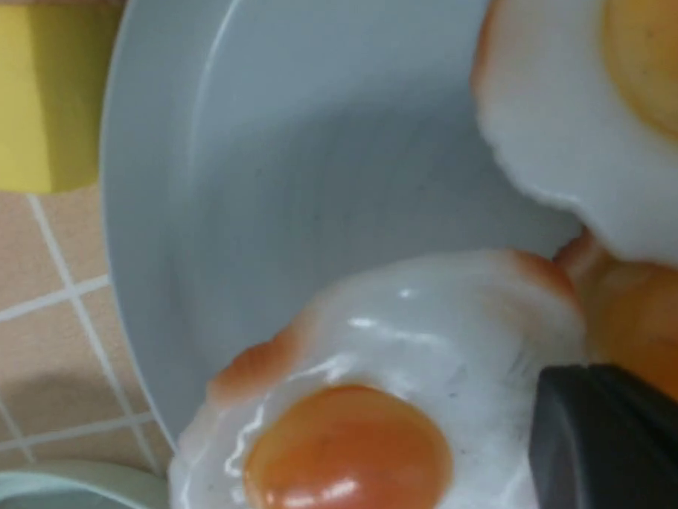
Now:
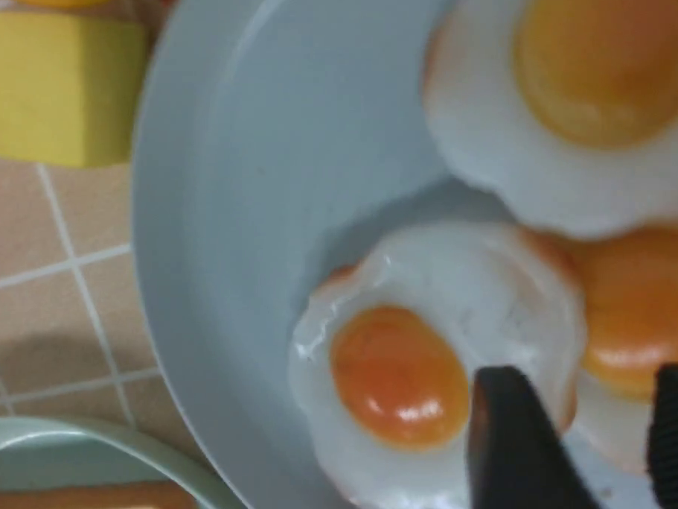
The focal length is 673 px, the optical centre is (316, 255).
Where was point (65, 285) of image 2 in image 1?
[66, 317]
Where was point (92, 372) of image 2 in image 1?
[105, 412]
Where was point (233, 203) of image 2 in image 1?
[244, 226]
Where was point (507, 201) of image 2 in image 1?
[594, 222]
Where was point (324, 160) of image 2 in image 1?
[351, 171]
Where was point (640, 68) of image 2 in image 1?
out of view
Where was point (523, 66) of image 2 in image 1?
[613, 43]
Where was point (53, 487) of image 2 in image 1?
out of view
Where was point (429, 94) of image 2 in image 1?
[483, 85]
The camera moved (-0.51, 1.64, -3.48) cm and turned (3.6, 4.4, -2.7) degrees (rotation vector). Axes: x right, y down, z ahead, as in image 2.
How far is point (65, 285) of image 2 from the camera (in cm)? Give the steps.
Match in image 1: (66, 317)
Lens distortion: small
Without the rotation = (66, 317) rotated by (-3.6, -4.4, 2.7) degrees = (-1, 349)
Disparity in x = -1 - 65 = -66 px
Pixels from centre = -1 - 316 = -317 px
Depth = (focal length * move right - pixels from centre * move ahead) / disparity = (673 * (-0.51) - (-317) * (-3.48)) / (-66) = (-343.23 - 1103.16) / (-66) = -1446.39 / (-66) = 21.9 cm
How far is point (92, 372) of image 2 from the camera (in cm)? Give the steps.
Match in image 1: (105, 412)
Lens distortion: small
Without the rotation = (105, 412) rotated by (-3.6, -4.4, 2.7) degrees = (34, 451)
Disparity in y = 451 - 372 = 79 px
Pixels from centre = 451 - 255 = 196 px
Depth = (focal length * move down - pixels from centre * move ahead) / disparity = (673 * 1.64 - 196 * (-3.48)) / 79 = (1103.72 - (-682.08)) / 79 = 1785.8 / 79 = 22.6 cm
